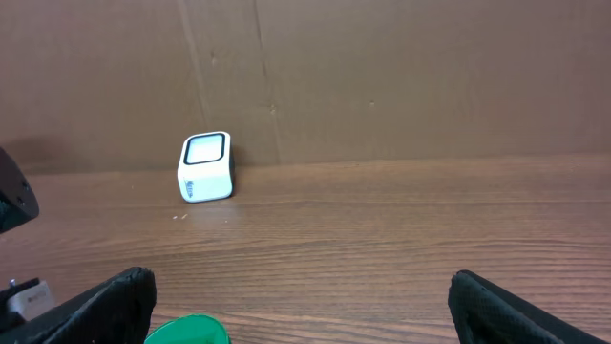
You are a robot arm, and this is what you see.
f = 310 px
[request] Which of the two, the point at (75, 73) or the point at (197, 241), is further from the camera?
[reply] point at (75, 73)
[request] Which of the two, the point at (537, 222) or the point at (535, 32), is further from the camera?
[reply] point at (535, 32)
[request] Which of the two, the point at (79, 76) or the point at (231, 32), is further from the camera?
[reply] point at (79, 76)
[request] What distance separates the point at (178, 283) from the camera (centimetres)? Digits only.
[reply] 36.7
